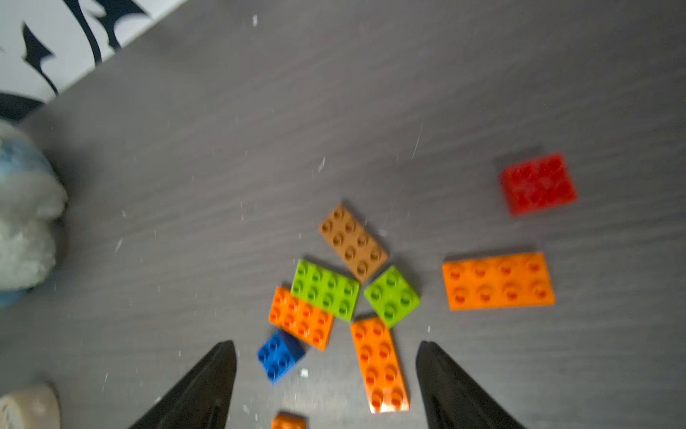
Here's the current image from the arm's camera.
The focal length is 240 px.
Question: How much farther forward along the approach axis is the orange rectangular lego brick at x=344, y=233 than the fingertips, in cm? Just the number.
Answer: 13.0

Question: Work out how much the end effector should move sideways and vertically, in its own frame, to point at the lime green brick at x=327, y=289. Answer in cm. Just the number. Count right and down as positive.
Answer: (-0.9, 7.0)

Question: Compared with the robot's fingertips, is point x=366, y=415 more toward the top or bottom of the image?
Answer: bottom

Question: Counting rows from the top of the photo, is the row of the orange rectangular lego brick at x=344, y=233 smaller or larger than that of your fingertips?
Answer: smaller

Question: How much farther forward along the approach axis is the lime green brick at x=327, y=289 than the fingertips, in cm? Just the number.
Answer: 10.9

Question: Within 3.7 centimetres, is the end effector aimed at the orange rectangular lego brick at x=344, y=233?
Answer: yes

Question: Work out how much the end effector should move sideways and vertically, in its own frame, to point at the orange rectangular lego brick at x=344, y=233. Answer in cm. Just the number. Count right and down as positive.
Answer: (0.7, 2.5)

